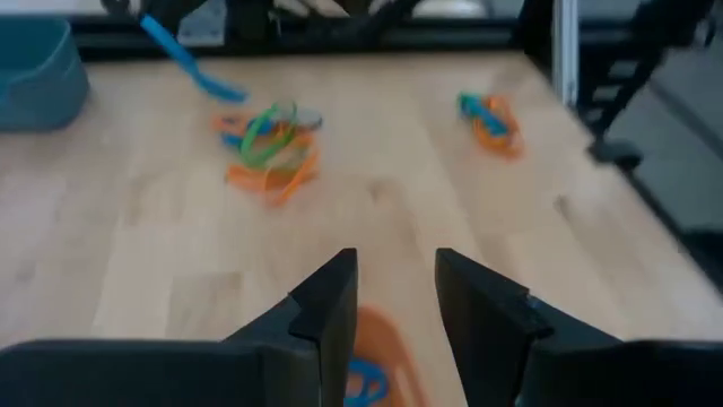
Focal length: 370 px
(1) What horizontal-and-vertical displacement aligns the gripper with the teal basket @ column 43, row 78?
A) left 28 cm / down 5 cm B) right 28 cm / up 5 cm C) left 28 cm / up 5 cm D) right 28 cm / down 5 cm
Solution: C)
(2) What horizontal-and-vertical displacement aligns the gripper with the small orange plastic basket @ column 380, row 348?
A) left 0 cm / down 11 cm B) left 0 cm / up 11 cm
Solution: A)
(3) how far do the fingers have to go forward to get to the teal basket @ column 43, row 78
A) 14 cm B) 56 cm C) 23 cm D) 36 cm
Solution: C)
(4) How far forward until the jaws are level with the small orange plastic basket @ column 380, row 348?
A) 18 cm B) 5 cm C) 10 cm
Solution: C)
